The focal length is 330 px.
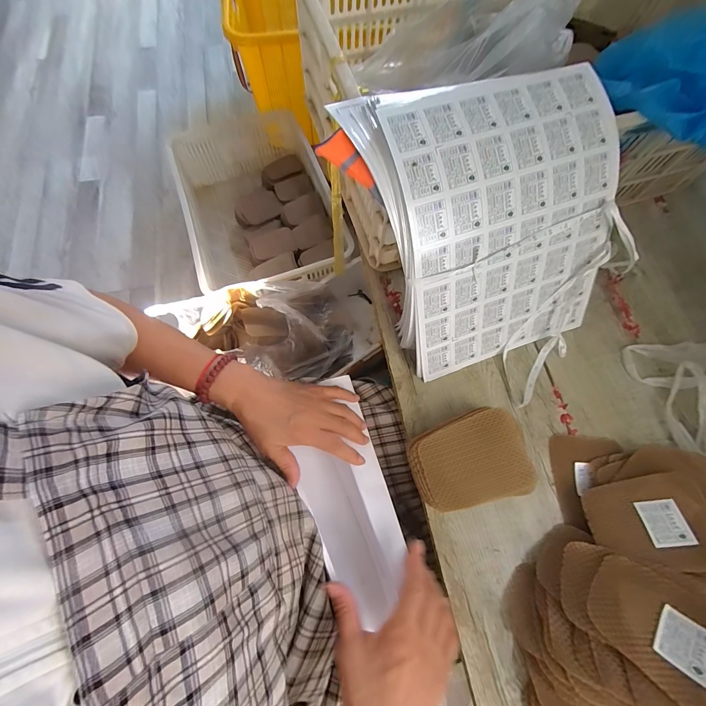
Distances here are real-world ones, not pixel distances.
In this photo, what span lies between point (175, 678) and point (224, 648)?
0.03 metres

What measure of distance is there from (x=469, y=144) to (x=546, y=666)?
531mm

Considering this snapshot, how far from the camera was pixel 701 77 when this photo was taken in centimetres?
35.9

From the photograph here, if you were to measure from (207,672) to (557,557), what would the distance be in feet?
1.21

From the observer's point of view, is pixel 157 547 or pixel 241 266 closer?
pixel 157 547

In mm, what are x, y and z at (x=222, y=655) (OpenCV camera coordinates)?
(-75, 175, 192)

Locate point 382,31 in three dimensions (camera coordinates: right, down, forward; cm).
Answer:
(5.3, -57.4, 59.3)

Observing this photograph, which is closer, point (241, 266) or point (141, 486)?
point (141, 486)

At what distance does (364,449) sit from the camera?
40.1 centimetres

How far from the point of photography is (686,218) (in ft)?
1.96

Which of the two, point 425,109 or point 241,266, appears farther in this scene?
point 241,266

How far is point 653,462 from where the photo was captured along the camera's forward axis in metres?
0.41

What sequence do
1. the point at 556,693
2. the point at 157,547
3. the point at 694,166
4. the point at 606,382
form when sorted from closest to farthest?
the point at 157,547, the point at 556,693, the point at 606,382, the point at 694,166

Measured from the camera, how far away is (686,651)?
303 millimetres

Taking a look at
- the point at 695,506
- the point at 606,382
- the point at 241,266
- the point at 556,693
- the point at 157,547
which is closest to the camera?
the point at 157,547

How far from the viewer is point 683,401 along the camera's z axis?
0.47m

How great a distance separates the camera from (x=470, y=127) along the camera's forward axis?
33.9 cm

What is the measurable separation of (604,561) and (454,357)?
272 millimetres

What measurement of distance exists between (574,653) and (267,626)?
30.5cm

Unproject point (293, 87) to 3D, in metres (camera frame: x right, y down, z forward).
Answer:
(-0.212, -0.953, 1.191)

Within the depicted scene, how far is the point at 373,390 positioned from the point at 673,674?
0.39 m

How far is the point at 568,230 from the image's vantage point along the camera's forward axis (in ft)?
1.27

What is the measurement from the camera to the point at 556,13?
1.265 ft
